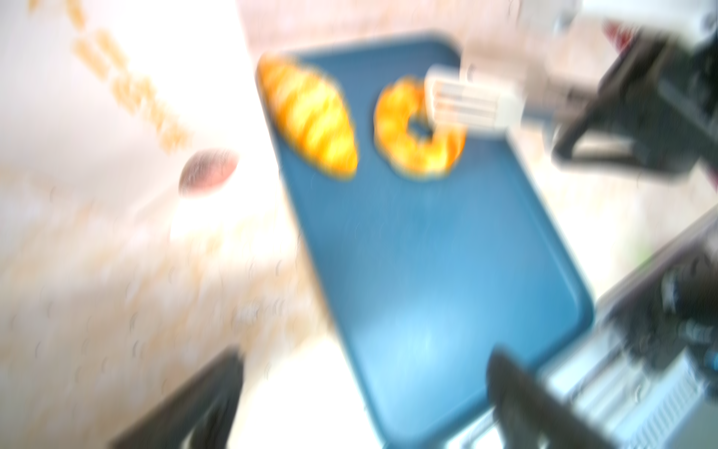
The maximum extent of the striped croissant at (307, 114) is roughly 4 inches.
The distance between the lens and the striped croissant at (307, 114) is 9 inches.
